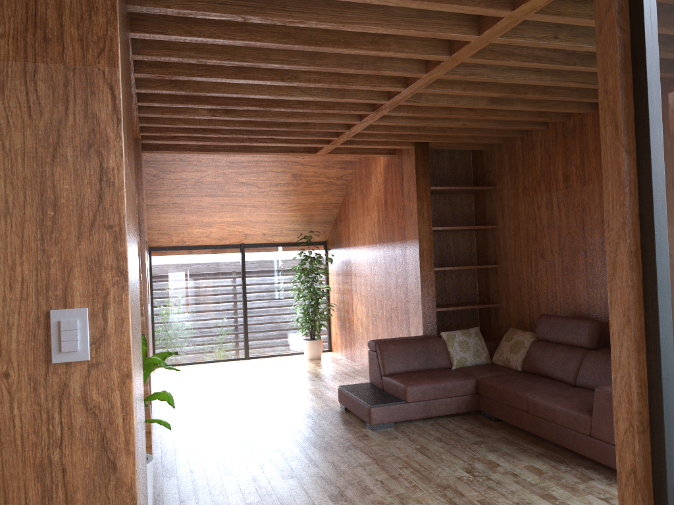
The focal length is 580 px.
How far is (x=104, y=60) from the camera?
4.68 ft

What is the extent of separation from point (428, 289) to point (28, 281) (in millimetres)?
4301

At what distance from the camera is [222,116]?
4.04m

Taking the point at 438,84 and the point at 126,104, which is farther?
the point at 438,84

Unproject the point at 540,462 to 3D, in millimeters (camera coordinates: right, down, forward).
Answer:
(1162, 1239, 3494)

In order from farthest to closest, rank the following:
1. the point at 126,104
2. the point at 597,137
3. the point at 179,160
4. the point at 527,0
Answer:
the point at 179,160, the point at 597,137, the point at 527,0, the point at 126,104

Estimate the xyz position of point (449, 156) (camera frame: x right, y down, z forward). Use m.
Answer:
(1.05, -1.02, 5.96)

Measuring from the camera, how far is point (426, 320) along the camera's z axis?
17.6 ft

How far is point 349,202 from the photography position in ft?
23.7

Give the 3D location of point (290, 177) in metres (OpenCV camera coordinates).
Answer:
(-0.66, -0.92, 6.86)

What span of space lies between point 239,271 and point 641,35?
6.46 metres

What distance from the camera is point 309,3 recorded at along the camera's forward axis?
8.23ft

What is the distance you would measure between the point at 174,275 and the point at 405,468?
4.95 metres

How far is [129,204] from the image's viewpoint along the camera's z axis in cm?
169

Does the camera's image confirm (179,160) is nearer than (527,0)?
No

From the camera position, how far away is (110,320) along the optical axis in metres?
1.42

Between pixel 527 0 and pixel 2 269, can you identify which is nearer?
pixel 2 269

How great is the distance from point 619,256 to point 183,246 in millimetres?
6400

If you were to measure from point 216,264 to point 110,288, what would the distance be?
6.44m

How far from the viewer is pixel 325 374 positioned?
655 centimetres

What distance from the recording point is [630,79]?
1.97 meters

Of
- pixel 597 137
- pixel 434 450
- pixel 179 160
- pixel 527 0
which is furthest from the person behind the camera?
pixel 179 160

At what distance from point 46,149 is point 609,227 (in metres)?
1.75
